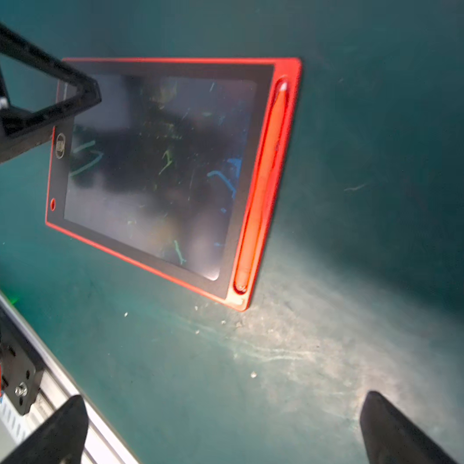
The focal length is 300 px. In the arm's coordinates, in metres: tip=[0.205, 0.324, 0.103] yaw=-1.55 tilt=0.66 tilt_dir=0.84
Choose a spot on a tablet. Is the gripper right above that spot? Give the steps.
Tablet: at (161, 173)
Where the gripper would land: (304, 337)
Error right in the picture ≈ -0.107 m
Error up in the picture ≈ 0.099 m
Picture right, in the arm's axes = (cos(yaw), sin(yaw)) = (cos(-1.55), sin(-1.55)) = (0.021, -1.000)
Picture up, in the arm's axes = (-sin(yaw), cos(yaw)) = (1.000, 0.021)
Move = error right × picture right + error up × picture up = -0.107 × (0.021, -1.000) + 0.099 × (1.000, 0.021) = (0.097, 0.109) m
Goal = tip + move = (0.205, 0.324) + (0.097, 0.109) = (0.302, 0.433) m
Distance to move = √(0.097² + 0.109²) = 0.146 m
Lined up (within 0.02 m)? 0.146 ≥ 0.02, so no
